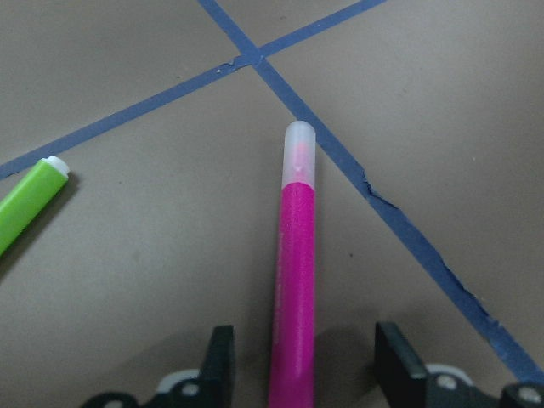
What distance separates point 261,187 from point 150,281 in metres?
0.07

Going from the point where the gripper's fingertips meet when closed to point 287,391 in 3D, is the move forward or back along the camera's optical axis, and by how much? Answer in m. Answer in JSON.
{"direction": "back", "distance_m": 0.021}

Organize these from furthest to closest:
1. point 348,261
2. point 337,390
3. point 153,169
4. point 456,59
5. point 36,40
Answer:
point 36,40
point 456,59
point 153,169
point 348,261
point 337,390

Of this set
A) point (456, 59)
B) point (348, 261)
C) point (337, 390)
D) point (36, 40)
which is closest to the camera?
point (337, 390)

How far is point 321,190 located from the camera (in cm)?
18.9

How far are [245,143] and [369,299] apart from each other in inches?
3.93

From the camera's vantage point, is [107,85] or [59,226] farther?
[107,85]

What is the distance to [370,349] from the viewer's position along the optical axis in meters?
0.15

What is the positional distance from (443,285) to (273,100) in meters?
0.13

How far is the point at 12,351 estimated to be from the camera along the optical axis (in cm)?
16.1

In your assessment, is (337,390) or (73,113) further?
(73,113)

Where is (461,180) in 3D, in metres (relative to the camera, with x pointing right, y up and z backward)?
(0.087, 0.010, -0.185)

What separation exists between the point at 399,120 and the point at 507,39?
0.09 metres

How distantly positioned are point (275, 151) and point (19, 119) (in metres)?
0.15

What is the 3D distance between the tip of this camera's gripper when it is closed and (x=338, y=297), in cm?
2.5

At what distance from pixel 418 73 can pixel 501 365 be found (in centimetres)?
15.3

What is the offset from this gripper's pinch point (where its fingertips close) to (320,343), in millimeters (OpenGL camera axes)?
(6, 4, 5)

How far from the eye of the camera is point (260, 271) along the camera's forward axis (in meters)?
0.17

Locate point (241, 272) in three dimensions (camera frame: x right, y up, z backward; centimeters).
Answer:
(-1.5, -3.1, -17.1)

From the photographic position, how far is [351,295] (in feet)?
0.53

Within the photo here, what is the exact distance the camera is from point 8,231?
7.05 inches

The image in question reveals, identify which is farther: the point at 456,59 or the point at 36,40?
the point at 36,40

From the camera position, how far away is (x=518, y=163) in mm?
187

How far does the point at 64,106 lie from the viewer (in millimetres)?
229

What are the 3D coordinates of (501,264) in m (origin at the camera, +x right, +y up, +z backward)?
(0.094, -0.027, -0.164)

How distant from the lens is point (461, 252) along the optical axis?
0.551 feet

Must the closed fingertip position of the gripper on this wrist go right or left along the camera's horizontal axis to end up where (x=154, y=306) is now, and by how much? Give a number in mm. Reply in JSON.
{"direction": "left", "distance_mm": 63}
